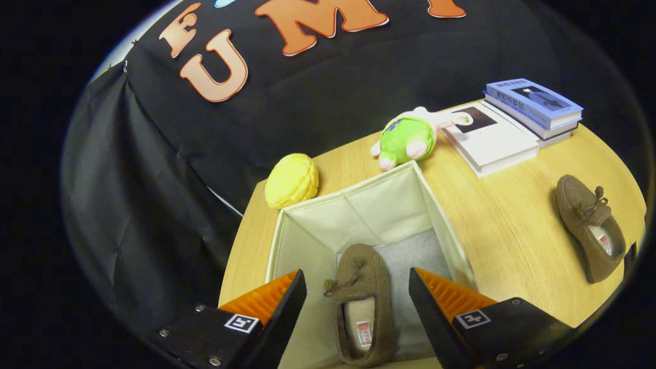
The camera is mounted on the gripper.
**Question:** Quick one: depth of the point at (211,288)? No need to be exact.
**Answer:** The point at (211,288) lies at roughly 70cm from the camera.

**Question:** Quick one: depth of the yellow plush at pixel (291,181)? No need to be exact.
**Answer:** The yellow plush at pixel (291,181) lies at roughly 53cm from the camera.

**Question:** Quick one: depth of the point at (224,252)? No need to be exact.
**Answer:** The point at (224,252) lies at roughly 87cm from the camera.

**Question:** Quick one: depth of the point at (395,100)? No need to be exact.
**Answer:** The point at (395,100) lies at roughly 62cm from the camera.

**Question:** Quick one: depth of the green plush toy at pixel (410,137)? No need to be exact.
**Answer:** The green plush toy at pixel (410,137) lies at roughly 37cm from the camera.

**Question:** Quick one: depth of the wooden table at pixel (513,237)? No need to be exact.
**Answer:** The wooden table at pixel (513,237) lies at roughly 21cm from the camera.

